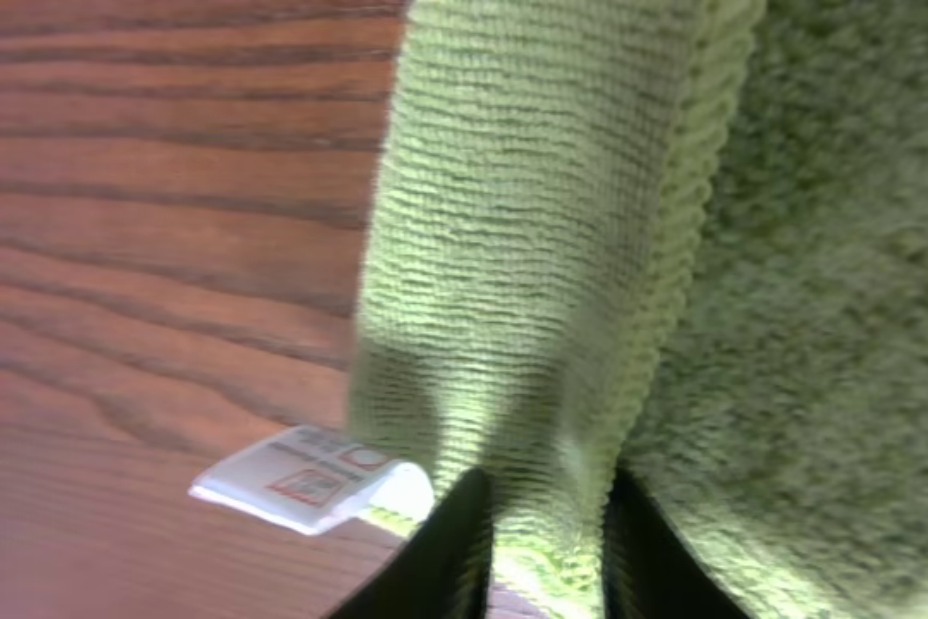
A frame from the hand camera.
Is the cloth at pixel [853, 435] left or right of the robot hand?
Right

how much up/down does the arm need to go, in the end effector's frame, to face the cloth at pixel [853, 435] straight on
Up: 2.0 centimeters

